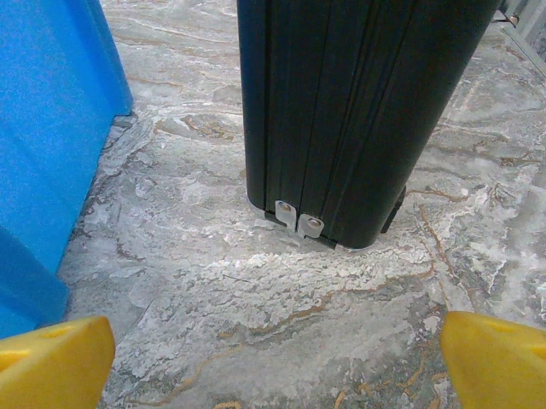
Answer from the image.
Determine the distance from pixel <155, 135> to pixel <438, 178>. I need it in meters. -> Approximately 0.178 meters.
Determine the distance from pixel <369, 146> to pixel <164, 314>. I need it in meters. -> Approximately 0.112 meters.
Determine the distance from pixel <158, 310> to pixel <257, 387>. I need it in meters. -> Approximately 0.054 meters.
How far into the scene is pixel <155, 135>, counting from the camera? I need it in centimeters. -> The depth is 21.5 centimeters.
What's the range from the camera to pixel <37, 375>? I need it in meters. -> That's 0.066 meters.
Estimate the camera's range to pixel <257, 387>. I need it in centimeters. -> Its depth is about 13.1 centimeters.
